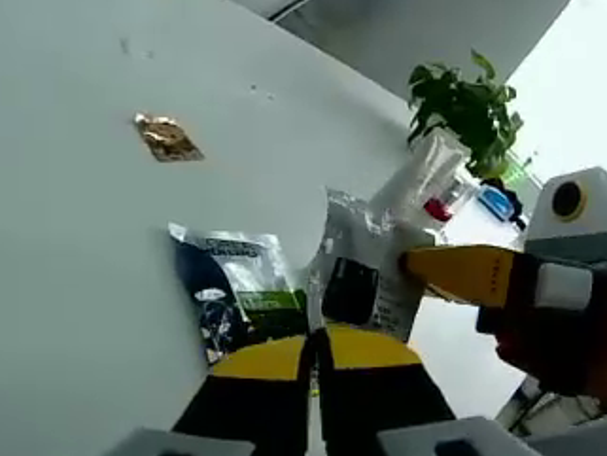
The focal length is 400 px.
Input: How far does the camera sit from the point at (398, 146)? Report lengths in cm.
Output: Roughly 100.4 centimeters.
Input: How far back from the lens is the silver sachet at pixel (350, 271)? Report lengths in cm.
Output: Maybe 15.3 centimeters.
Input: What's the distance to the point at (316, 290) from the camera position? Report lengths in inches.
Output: 5.9 inches, roughly.
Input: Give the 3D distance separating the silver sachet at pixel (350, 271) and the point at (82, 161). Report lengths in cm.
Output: Around 25.5 centimeters, point to point.
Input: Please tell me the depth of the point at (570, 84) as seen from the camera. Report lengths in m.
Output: That's 1.999 meters.
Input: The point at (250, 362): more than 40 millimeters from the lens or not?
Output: yes
